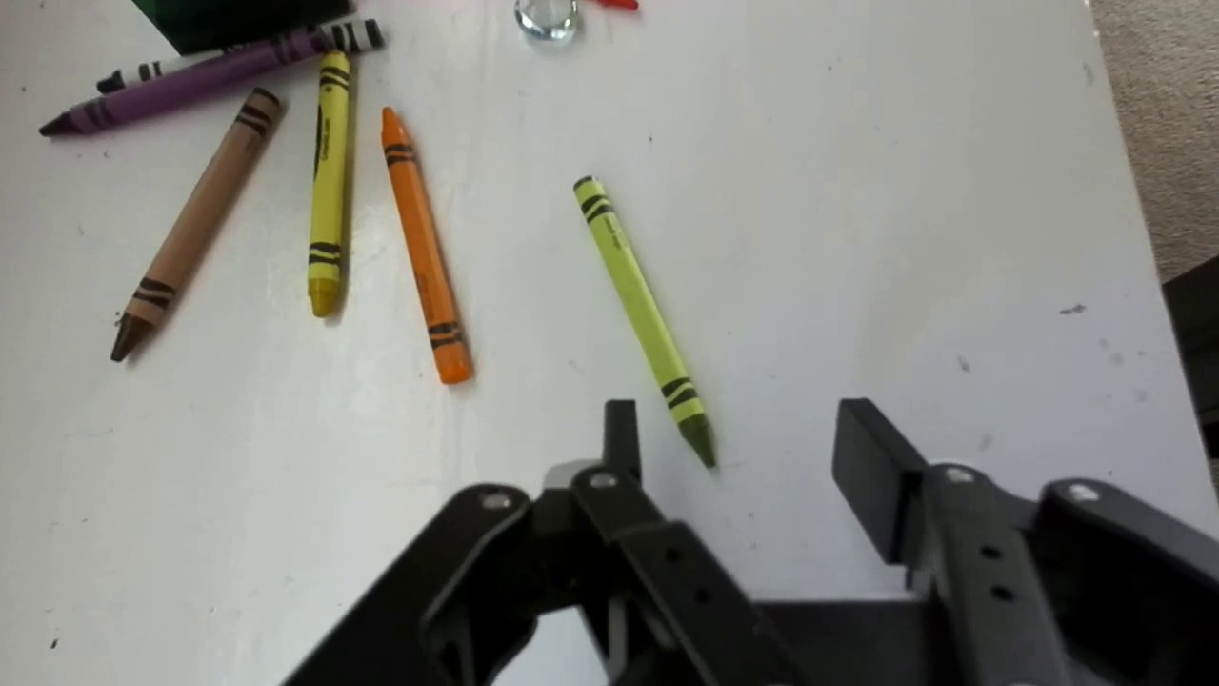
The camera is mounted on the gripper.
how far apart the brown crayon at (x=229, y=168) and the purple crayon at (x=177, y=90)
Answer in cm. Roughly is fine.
The straight-line distance between the brown crayon at (x=229, y=168) and the purple crayon at (x=177, y=90) is 3 centimeters.
